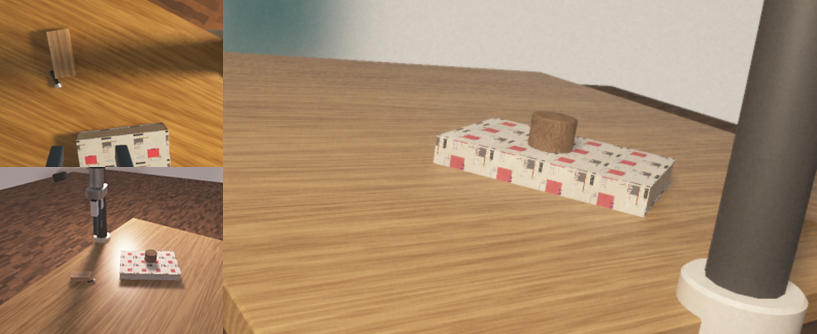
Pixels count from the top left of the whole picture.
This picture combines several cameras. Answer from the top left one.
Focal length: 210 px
Say the depth of the book at 145,161. Answer in millimetres. 384
Find the distance between the bolt at 55,80 and the camera. Answer in millimetres. 355
For this photo, is the block at 62,53 or pixel 109,101 closer to the camera? block at 62,53
Depth check: which is nearer the camera, pixel 206,26 or pixel 28,74? pixel 28,74
depth from camera for pixel 39,1
Answer in millimetres. 329
Say the depth of pixel 55,55. Answer in millimetres. 331
What distance separates pixel 62,0 from the camera (millimetres)? 332
